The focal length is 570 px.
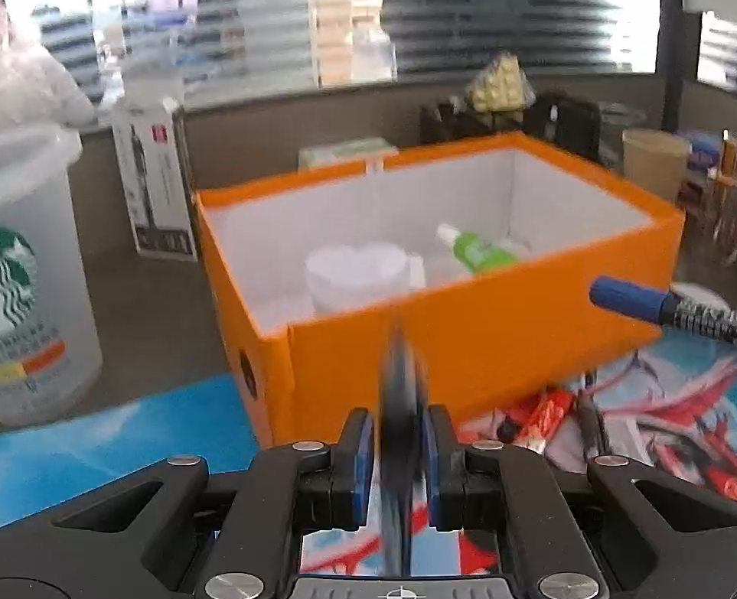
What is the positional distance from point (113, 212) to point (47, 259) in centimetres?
23.9

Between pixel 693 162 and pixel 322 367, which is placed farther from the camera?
pixel 693 162

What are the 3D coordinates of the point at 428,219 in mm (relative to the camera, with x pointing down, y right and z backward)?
(-69, 52, -489)

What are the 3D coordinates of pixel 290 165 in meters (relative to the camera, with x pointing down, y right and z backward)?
(-0.140, -0.083, -0.587)

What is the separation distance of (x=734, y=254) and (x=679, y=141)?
13.5cm

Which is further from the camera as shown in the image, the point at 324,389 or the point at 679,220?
the point at 679,220

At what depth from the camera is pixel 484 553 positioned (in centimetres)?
26.1

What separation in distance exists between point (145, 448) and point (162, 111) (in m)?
0.28

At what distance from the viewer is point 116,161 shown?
515 mm

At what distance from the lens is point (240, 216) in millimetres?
415

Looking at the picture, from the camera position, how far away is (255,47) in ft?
1.72

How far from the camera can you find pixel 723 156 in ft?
1.45

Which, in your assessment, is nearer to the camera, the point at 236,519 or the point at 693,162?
the point at 236,519

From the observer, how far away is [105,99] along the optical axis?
0.49 metres

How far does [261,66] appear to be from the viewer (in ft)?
1.75

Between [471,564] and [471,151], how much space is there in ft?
1.11

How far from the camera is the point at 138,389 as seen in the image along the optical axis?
0.38m

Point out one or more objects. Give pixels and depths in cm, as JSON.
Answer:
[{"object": "open orange box", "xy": [479, 335], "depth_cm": 29.8}, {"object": "green-and-white bottle", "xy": [474, 249], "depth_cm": 44.4}, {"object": "dark pen", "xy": [590, 427], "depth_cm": 31.0}, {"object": "red pen", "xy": [543, 415], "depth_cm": 32.3}, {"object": "white lid", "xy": [357, 265], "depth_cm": 33.6}]
